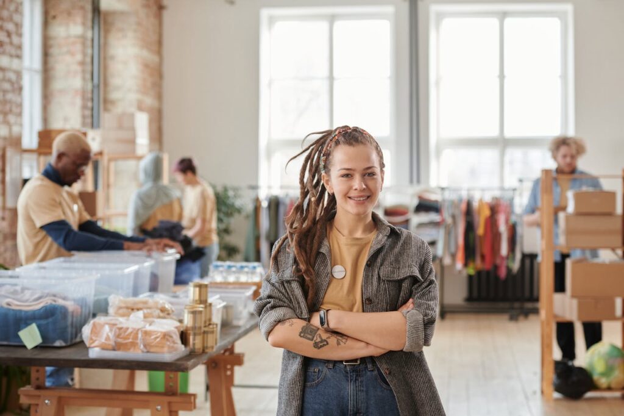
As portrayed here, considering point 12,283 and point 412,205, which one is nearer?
point 12,283

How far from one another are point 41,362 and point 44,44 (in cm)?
561

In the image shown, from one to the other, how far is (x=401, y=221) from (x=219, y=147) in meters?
2.26

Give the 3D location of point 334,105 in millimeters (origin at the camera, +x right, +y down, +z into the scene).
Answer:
(264, -1178, 9266)

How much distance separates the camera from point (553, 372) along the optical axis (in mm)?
5055

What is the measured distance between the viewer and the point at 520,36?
908 cm

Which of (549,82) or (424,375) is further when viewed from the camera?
(549,82)

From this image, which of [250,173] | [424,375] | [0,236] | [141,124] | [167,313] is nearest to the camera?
[424,375]

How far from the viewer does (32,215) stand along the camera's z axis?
3982mm

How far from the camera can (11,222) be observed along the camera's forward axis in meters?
5.91

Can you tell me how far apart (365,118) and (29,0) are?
382cm

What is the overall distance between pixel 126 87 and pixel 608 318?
215 inches

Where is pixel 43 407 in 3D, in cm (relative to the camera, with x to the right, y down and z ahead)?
(-99, 73, 295)

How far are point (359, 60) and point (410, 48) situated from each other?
690 millimetres

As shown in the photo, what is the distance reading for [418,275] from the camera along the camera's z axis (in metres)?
2.01

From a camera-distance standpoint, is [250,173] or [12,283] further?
[250,173]

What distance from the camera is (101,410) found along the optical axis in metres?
4.54

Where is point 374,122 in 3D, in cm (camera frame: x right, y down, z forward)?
(72, -99, 926)

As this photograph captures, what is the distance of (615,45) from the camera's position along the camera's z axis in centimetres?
861

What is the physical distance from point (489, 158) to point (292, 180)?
2.28m

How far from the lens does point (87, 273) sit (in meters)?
3.23

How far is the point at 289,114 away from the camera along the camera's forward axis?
9.33 metres

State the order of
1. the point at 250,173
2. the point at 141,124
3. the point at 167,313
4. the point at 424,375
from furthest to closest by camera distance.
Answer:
the point at 250,173
the point at 141,124
the point at 167,313
the point at 424,375
